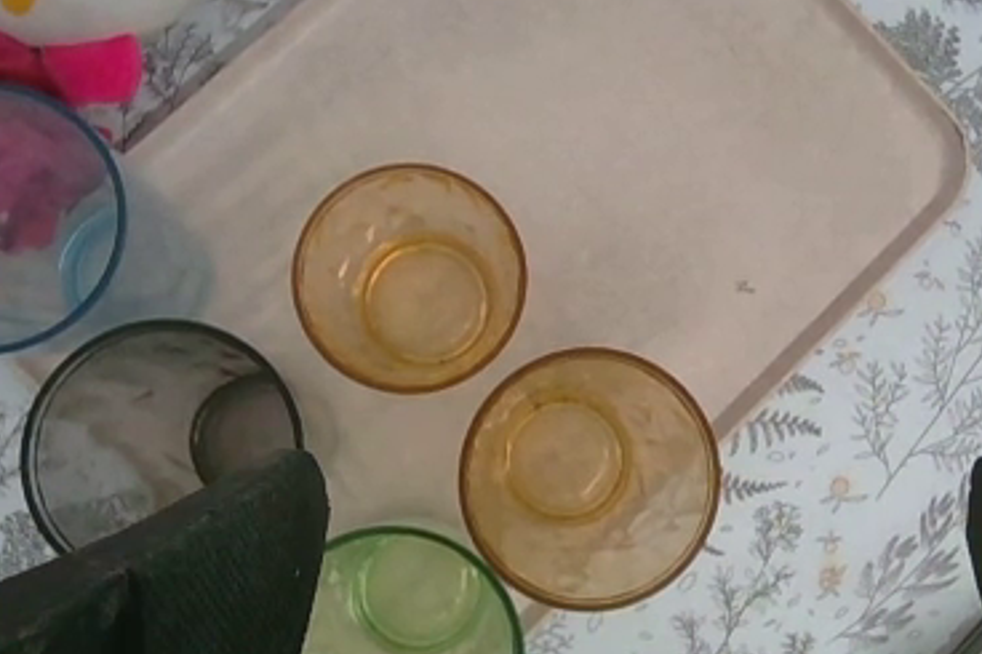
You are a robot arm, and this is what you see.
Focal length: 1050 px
What forward advance puts the fingertips level with the grey tumbler at x=158, y=436? A rough figure will do. Say it as you would aloud.
fifteen centimetres
Right or left: which way to slide the gripper toward the grey tumbler at x=158, y=436?
left
